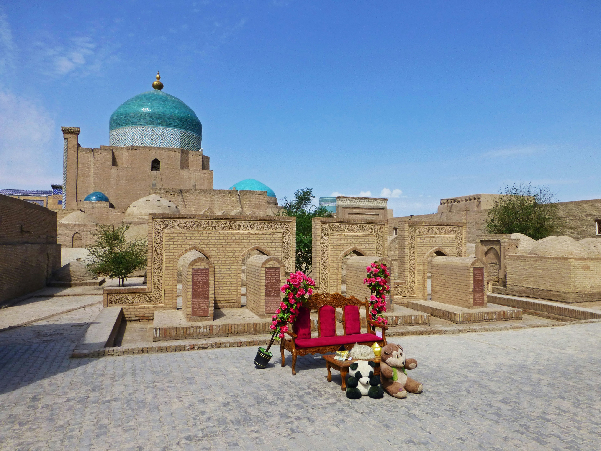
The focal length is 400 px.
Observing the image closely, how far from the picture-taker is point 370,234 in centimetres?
1184

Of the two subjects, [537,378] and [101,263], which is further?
[101,263]

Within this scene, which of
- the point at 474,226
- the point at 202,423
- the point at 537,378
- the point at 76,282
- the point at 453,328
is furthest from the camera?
the point at 474,226

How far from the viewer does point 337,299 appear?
6.37m

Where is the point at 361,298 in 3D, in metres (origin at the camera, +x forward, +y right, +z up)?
(10.13, 1.54, -1.82)

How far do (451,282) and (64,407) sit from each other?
8.87 m

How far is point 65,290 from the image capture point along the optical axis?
1489 centimetres

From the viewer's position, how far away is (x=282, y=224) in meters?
11.1

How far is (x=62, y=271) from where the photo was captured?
16.6m

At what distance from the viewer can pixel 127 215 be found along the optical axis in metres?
24.4

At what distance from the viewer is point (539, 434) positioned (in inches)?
153

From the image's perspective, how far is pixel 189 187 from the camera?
104 feet

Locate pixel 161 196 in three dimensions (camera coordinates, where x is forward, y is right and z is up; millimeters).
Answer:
(28000, -9660, 2001)

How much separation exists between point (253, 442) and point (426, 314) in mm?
6327

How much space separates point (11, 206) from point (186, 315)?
337 inches

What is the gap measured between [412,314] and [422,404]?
462 cm

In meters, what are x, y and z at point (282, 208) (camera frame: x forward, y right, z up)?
(26.12, -1.17, 1.08)

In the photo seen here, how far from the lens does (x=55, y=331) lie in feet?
27.0

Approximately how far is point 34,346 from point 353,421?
231 inches

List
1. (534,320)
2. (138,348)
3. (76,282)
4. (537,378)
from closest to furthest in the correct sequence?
(537,378), (138,348), (534,320), (76,282)

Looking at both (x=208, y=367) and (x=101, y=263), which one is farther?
(x=101, y=263)

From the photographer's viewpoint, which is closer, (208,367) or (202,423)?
(202,423)

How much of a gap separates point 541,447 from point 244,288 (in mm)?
12360
